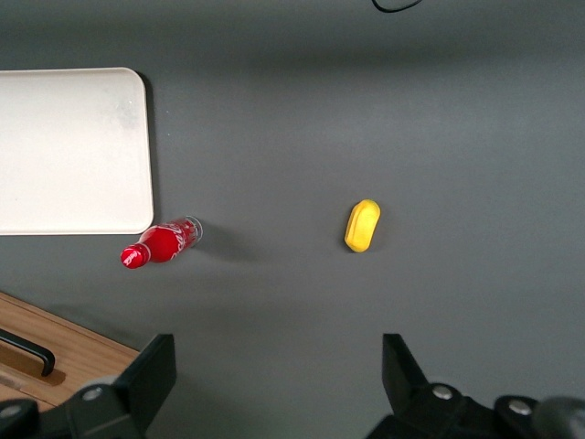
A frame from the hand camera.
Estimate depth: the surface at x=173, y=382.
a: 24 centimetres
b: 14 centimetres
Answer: b
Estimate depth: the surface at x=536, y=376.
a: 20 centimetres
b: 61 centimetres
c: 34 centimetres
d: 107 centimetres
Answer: b
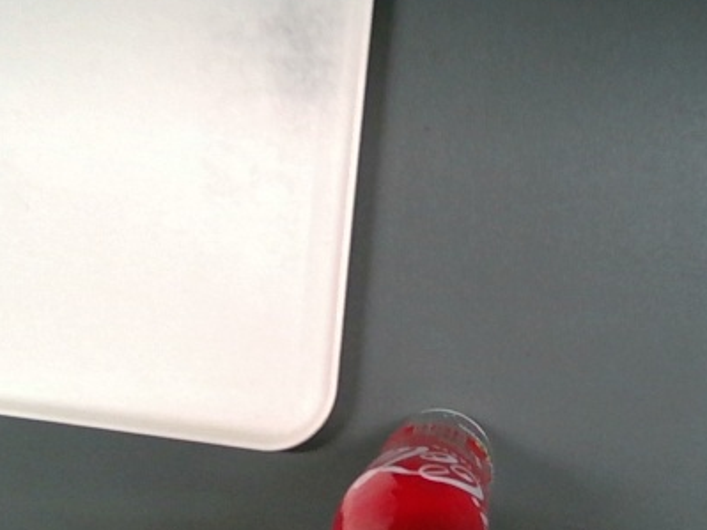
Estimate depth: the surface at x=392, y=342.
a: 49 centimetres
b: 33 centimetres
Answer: b
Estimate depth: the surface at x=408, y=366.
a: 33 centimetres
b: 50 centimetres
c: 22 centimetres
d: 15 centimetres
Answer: a
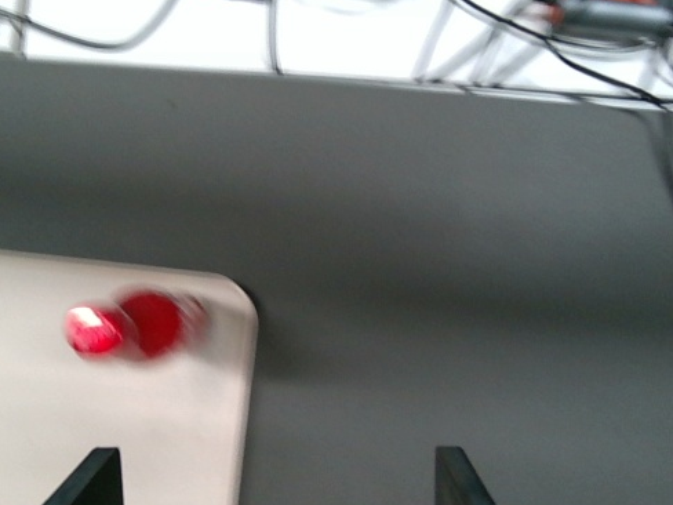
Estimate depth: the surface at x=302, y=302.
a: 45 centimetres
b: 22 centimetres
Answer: a
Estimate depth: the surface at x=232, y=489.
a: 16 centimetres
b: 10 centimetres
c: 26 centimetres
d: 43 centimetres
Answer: d
